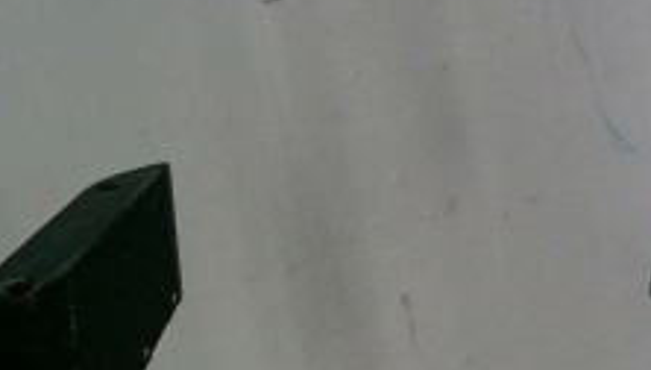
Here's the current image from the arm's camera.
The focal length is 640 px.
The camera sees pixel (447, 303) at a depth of 16.7 cm.
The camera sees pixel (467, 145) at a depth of 16.5 cm.
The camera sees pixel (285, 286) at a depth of 16.7 cm.
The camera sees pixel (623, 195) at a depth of 16.6 cm.
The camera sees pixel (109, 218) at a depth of 8.2 cm.
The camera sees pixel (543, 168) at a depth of 16.5 cm.
